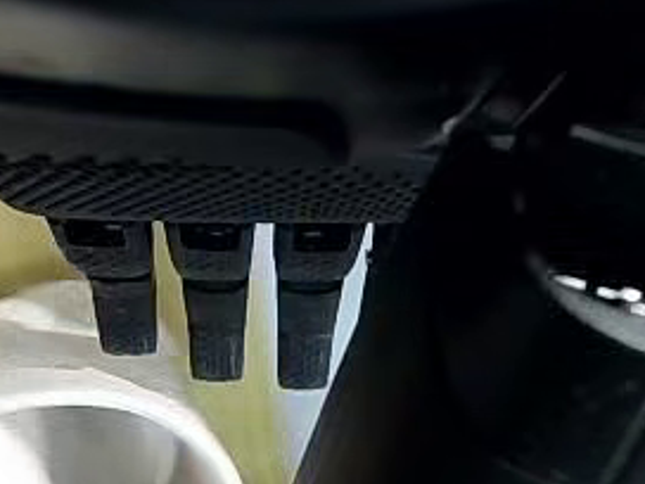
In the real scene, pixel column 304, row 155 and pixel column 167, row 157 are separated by 0.013 m, point to point.
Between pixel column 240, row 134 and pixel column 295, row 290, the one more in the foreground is pixel column 240, row 134.
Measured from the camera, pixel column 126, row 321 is 0.157 m away.
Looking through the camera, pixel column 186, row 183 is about 0.081 m away.
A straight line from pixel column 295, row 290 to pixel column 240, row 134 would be 0.086 m long.
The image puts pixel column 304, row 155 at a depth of 0.063 m.
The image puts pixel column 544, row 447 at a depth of 0.051 m.
